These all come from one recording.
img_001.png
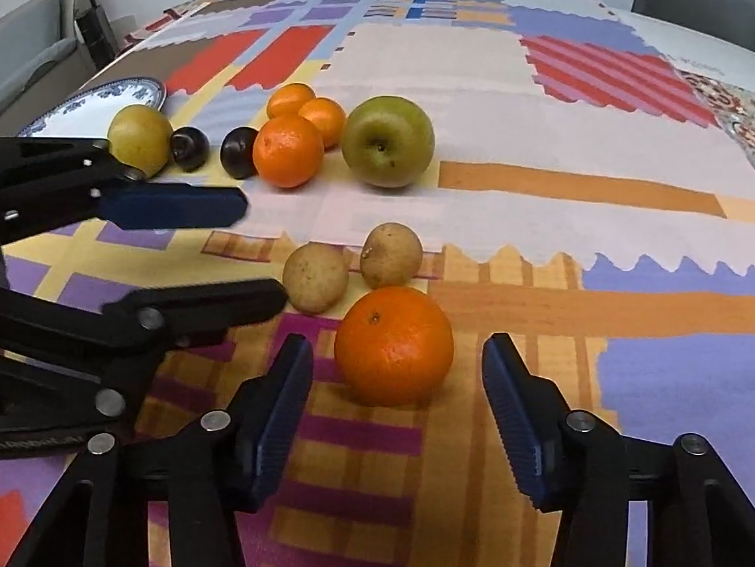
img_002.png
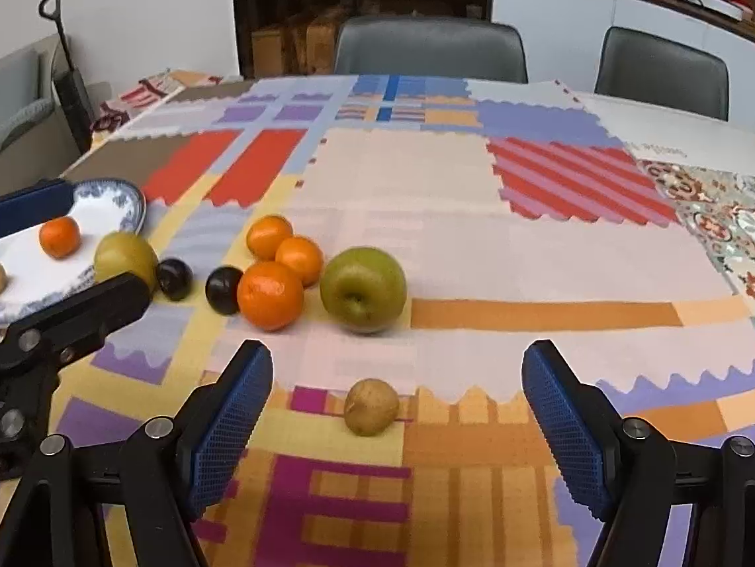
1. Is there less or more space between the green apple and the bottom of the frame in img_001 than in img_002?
More.
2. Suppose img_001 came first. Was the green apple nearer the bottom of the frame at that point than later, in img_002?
No.
